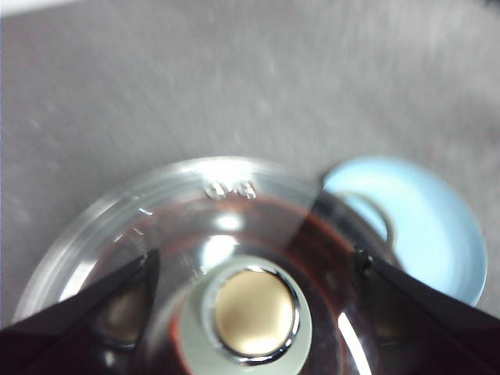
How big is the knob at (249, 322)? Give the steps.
Physical size ≈ 3.7 cm
Edges: (238, 353), (269, 273)
Size in the image = √((269 − 238)² + (353 − 273)²) = 86 px
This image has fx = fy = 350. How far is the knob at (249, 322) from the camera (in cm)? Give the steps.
Depth = focal length × physical size ÷ size in the image = 350 × 3.7 ÷ 86 = 15.1 cm
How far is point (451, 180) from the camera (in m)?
0.461
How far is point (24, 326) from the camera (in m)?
0.079
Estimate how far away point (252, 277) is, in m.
0.167
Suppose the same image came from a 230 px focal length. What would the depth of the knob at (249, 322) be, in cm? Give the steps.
Depth = focal length × physical size ÷ size in the image = 230 × 3.7 ÷ 86 = 9.9 cm
